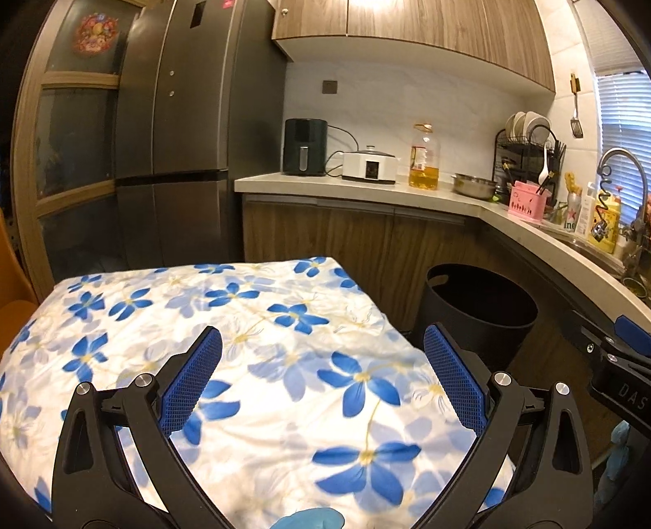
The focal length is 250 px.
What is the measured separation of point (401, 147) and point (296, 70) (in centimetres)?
79.6

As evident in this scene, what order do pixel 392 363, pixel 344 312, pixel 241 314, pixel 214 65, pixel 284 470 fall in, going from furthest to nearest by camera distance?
pixel 214 65 > pixel 344 312 > pixel 241 314 > pixel 392 363 > pixel 284 470

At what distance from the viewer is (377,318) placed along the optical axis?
422 millimetres

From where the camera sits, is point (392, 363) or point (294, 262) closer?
point (392, 363)

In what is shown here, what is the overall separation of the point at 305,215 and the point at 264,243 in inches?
8.58

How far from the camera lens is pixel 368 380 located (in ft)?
0.943

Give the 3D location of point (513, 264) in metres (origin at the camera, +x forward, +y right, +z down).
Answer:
(0.593, 0.560, 0.005)

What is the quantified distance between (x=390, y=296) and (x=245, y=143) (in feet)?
2.969

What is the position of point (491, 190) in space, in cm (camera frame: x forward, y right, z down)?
(106.3, 87.0, -38.2)

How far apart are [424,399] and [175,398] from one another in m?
0.291

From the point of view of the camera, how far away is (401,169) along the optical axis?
1.326m

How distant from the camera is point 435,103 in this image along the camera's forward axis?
1137 mm

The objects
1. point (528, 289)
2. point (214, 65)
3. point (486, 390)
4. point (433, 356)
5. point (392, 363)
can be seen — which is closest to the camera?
point (486, 390)

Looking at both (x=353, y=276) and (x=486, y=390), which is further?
(x=353, y=276)

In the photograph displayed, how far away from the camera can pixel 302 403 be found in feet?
0.817

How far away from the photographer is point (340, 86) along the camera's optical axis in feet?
3.902

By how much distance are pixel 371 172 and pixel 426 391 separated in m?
0.980

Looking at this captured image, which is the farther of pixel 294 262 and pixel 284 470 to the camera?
pixel 294 262

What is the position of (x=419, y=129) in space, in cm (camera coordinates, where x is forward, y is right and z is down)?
(106.7, 47.2, -67.2)

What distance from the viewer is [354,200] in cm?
91.0

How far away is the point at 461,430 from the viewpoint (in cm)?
21.1

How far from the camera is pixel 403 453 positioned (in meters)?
0.194

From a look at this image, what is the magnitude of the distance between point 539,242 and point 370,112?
3.819 ft
